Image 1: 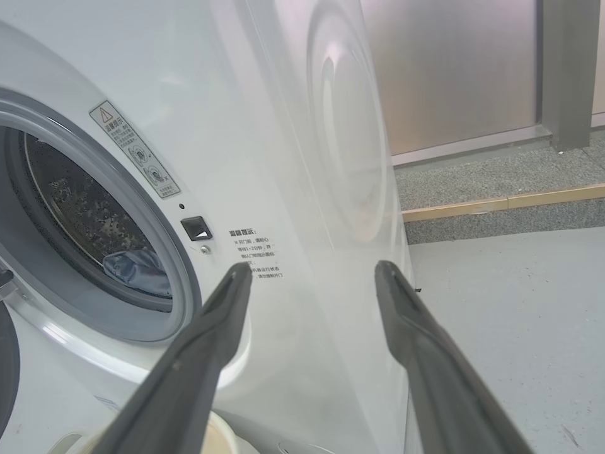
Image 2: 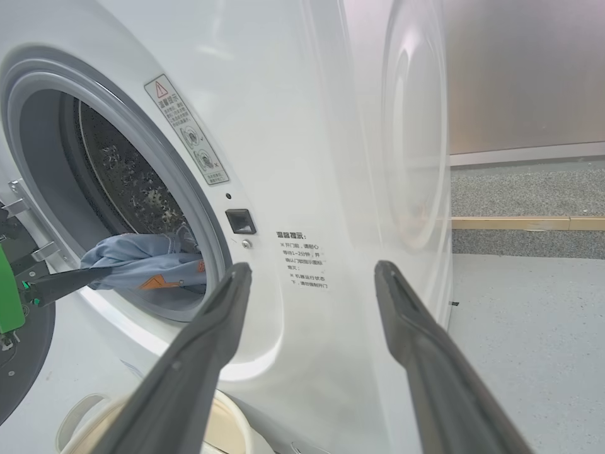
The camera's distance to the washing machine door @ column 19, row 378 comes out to 18.1 inches.
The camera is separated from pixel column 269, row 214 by 8.2 inches.
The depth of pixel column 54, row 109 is 14.6 inches.
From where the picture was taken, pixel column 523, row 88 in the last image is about 33.9 inches away.
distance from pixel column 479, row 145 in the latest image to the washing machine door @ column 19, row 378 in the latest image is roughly 48.7 inches
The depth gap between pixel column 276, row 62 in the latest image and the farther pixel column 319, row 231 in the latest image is 1.7 inches.
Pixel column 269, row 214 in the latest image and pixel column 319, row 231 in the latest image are 1.4 inches apart.
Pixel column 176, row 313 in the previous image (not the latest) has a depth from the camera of 14.1 inches.
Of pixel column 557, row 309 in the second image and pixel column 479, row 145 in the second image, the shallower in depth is pixel column 557, row 309 in the second image.
